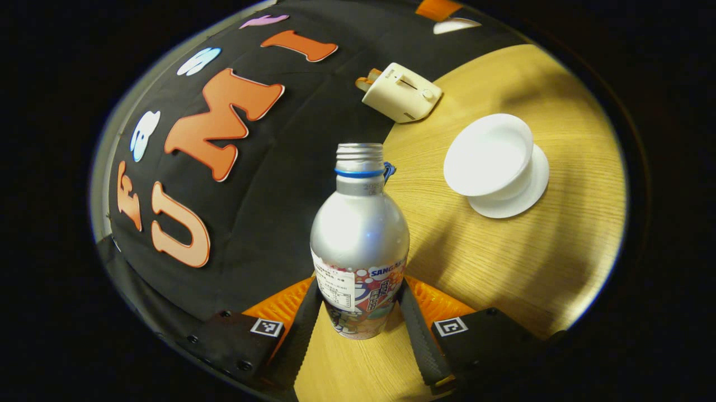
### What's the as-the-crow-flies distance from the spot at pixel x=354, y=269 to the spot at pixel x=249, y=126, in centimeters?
54.7

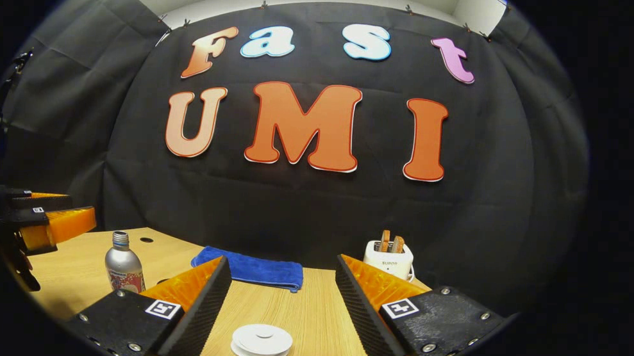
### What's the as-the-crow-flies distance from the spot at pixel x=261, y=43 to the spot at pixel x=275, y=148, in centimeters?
57.4

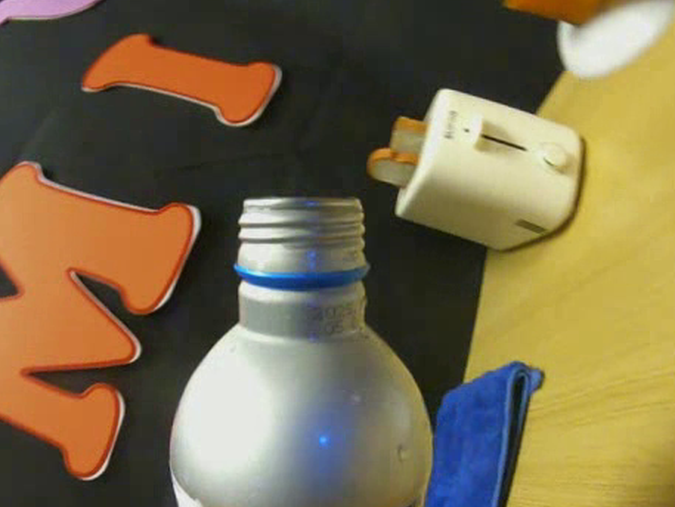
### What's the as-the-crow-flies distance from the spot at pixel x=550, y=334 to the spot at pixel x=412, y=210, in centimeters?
22.4

